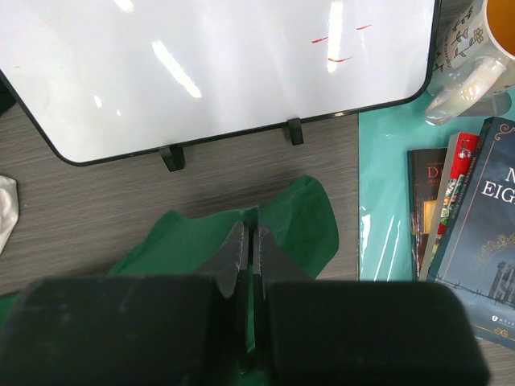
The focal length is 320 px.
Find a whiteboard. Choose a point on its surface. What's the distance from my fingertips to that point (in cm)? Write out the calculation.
Where the fingertips would meet: at (252, 230), depth: about 14.9 cm
Whiteboard: at (202, 65), depth: about 30.3 cm
Forward = object depth - fingertip depth = 30.3 - 14.9 = 15.4 cm
Right of the fingertips: about -5.2 cm
Down from the fingertips: about -14.1 cm
Distance = sqrt(forward^2 + right^2 + down^2) = sqrt(15.4^2 + (-5.2)^2 + (-14.1)^2) = 21.5 cm
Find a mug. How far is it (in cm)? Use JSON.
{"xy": [467, 56], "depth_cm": 26.8}
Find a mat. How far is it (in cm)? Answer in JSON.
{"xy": [386, 194], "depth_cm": 36.0}
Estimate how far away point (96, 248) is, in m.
0.392
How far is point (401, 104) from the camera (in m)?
0.331
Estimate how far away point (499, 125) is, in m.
0.304
